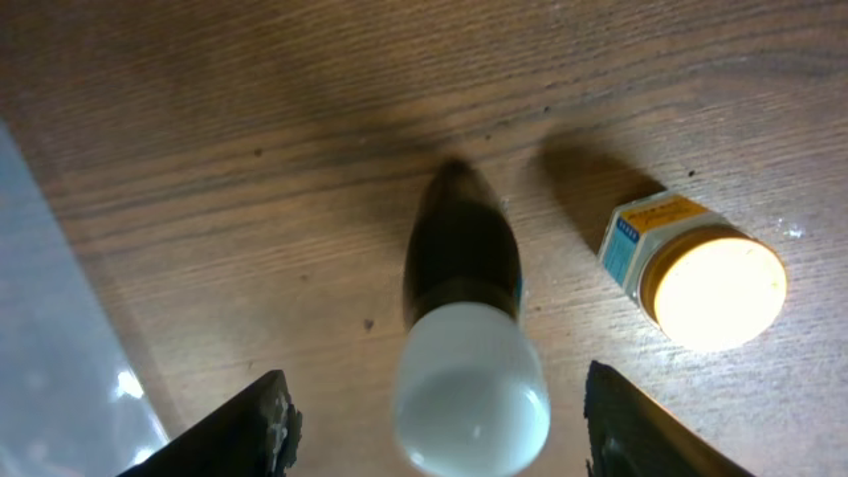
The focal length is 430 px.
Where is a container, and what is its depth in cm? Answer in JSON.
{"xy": [702, 277], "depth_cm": 12.8}
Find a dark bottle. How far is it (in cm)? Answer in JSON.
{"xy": [472, 406], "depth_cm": 7.7}
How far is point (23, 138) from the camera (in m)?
0.181
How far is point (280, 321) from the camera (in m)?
0.204
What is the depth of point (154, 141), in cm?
17.8
